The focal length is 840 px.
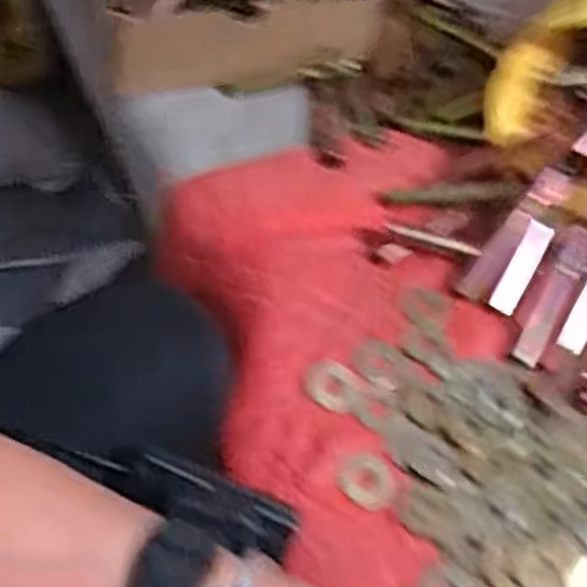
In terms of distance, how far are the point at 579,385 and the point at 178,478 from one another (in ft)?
0.706

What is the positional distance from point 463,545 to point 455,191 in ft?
0.685

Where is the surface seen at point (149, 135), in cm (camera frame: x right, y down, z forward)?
(-10.3, -11.3, 59.1)

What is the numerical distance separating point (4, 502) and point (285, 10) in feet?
1.195

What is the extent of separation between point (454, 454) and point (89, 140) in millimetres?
763

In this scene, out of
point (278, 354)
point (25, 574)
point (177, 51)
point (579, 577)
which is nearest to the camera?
point (25, 574)

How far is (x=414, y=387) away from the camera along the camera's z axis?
0.442 m

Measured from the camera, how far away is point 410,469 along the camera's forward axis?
41.6 cm

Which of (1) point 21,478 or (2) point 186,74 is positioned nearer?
(1) point 21,478

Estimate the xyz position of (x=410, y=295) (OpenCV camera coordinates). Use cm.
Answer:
(6.5, 0.0, 47.5)

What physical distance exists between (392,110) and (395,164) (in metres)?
0.065

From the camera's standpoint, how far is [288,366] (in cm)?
43.9

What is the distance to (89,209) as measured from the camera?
1.069 meters

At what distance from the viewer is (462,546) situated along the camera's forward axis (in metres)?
0.395

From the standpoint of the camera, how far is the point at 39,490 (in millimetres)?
315

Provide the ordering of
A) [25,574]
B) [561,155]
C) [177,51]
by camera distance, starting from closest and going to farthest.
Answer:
[25,574] → [561,155] → [177,51]

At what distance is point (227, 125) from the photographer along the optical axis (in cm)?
58.8

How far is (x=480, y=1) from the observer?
0.638 meters

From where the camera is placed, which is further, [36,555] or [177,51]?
[177,51]

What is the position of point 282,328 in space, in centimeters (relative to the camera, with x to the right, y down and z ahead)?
(-0.6, 1.8, 45.2)

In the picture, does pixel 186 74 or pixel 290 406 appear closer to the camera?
pixel 290 406

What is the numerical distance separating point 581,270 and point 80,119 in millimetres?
744

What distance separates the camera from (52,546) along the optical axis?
11.93 inches
